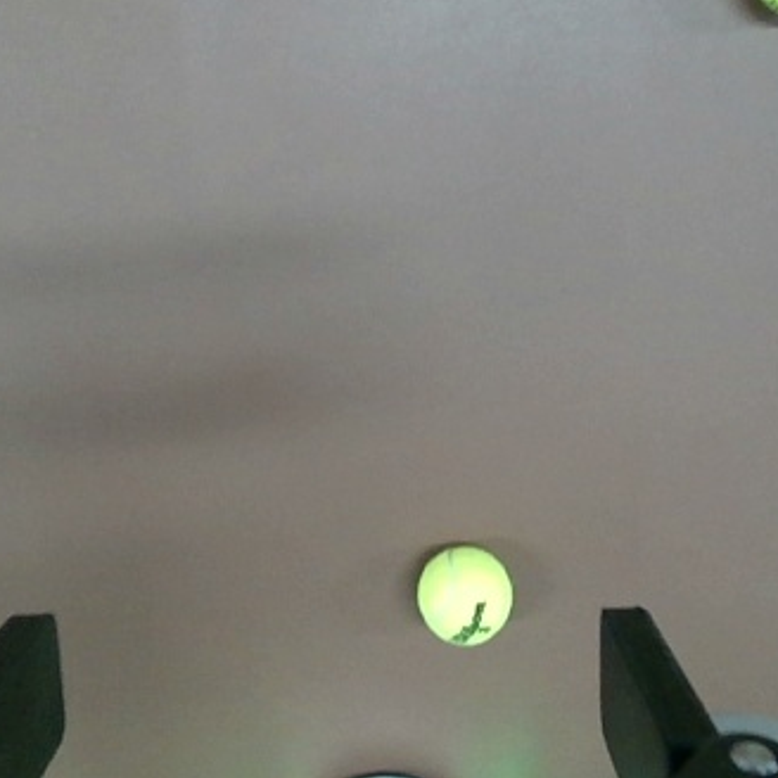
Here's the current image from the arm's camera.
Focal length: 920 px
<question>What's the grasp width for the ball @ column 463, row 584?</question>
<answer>2.6 inches.</answer>
